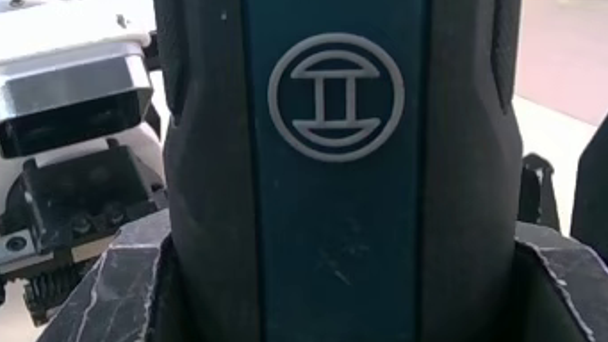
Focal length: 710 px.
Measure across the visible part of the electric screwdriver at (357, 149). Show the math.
Actual size: about 3.4 cm
Edge pixels: (166, 149), (519, 149)
Apparent size = 519 - 166 = 353 px
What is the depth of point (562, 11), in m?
0.549
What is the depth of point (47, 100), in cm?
17.4
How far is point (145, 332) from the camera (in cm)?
6.4
